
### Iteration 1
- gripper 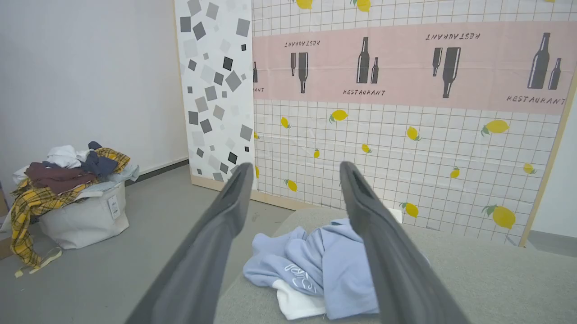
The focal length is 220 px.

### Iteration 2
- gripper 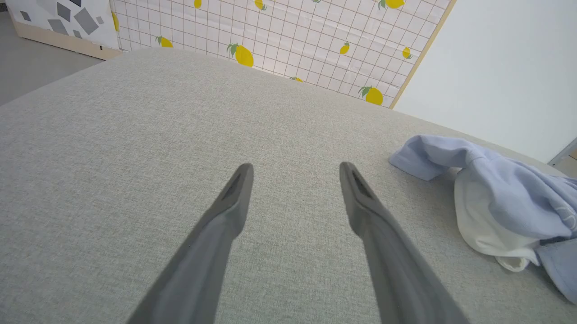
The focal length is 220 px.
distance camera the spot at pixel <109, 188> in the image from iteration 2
~178 mm

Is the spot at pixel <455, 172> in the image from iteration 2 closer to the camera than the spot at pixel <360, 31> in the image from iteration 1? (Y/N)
Y

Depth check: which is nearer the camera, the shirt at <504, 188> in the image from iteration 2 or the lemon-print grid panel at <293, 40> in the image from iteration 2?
the shirt

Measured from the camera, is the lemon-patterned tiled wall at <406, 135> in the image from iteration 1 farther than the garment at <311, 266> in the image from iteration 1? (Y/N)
Y

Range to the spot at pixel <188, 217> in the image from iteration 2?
~177 mm

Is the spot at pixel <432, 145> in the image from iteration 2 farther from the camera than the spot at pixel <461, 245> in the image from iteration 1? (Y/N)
N

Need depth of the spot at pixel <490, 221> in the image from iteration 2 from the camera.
~202 mm

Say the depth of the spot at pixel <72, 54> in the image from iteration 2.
~982 mm

